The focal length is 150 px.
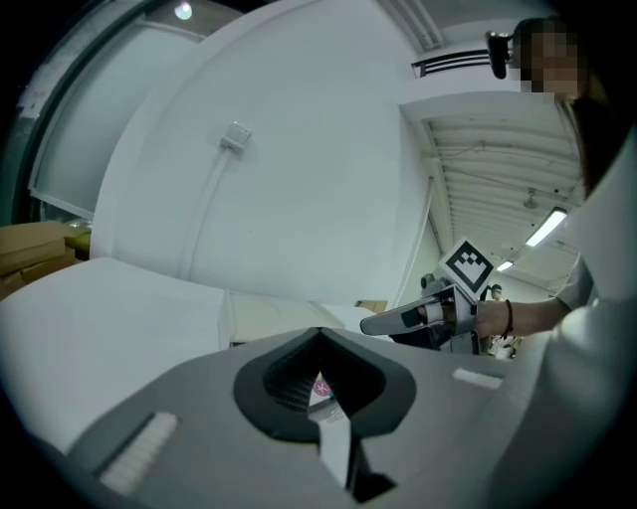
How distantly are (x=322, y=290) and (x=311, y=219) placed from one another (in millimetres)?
414

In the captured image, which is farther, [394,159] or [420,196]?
[420,196]

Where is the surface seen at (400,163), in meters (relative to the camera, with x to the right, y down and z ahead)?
(0.706, -0.777, 1.080)

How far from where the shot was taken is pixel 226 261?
0.508 meters

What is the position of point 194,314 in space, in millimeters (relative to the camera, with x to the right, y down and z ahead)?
(-292, 145, 281)

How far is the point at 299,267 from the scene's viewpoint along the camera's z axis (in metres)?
0.711

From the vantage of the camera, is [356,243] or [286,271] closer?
[286,271]

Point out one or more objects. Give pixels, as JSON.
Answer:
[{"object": "bandage box", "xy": [318, 390]}]

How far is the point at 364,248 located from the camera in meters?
0.998

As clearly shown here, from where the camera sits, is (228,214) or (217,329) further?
(228,214)

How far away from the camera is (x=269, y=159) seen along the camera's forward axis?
50.8 cm

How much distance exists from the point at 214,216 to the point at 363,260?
35.88 inches

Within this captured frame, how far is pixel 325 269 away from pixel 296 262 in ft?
0.660

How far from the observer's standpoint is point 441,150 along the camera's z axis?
1385 millimetres

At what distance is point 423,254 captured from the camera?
8.584 feet

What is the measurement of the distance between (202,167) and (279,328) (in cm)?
54.1

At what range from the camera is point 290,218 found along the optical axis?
62.3 centimetres

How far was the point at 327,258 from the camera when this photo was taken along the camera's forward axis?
81.3cm
